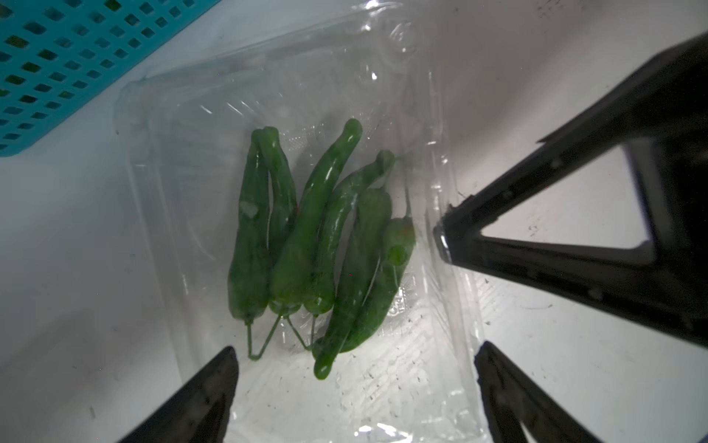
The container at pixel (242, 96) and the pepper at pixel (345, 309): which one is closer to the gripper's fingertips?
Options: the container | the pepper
the pepper
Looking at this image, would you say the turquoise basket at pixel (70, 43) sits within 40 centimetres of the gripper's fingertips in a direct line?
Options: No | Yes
Yes
